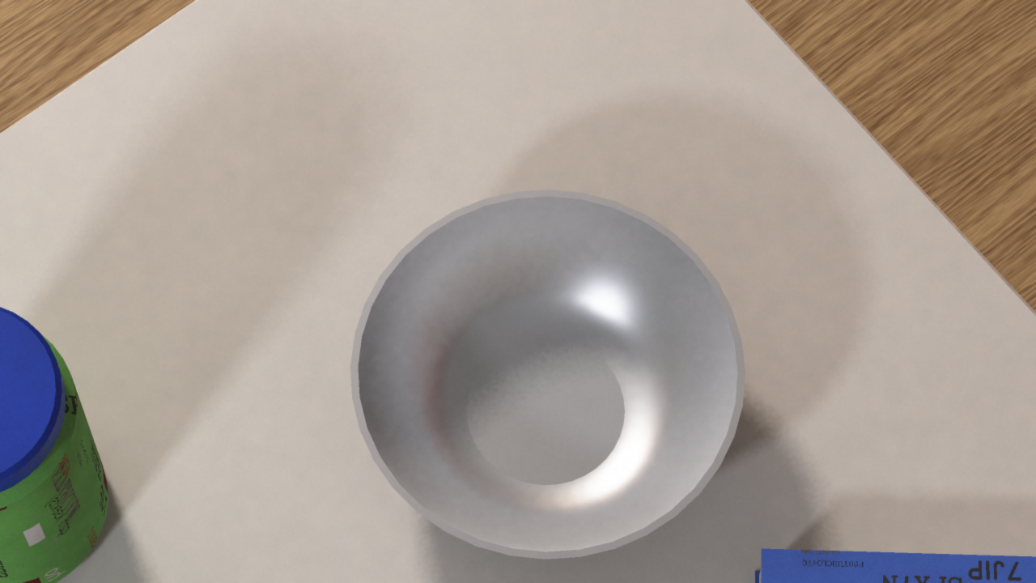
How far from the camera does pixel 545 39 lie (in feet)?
4.347

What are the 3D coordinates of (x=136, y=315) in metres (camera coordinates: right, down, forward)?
(-0.157, 0.010, 1.275)

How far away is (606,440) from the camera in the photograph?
1.252 m

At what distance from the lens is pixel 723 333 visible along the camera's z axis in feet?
4.026

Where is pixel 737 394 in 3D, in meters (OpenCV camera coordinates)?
(0.086, 0.040, 1.211)

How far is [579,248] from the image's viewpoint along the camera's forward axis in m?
1.259

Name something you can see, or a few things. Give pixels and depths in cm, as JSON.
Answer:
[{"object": "bowl", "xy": [547, 374], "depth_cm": 126.2}]

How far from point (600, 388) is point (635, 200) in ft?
0.286

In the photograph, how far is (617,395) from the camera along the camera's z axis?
125.9cm

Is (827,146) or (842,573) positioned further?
(827,146)

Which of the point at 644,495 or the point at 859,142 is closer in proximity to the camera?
the point at 644,495

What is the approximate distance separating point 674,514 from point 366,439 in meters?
0.123

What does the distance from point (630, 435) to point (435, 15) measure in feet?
0.685

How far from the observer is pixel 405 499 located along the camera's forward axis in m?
1.193

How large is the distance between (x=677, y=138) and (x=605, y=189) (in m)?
0.039

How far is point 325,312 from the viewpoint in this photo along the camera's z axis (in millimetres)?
1276

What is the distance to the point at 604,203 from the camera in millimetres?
1241
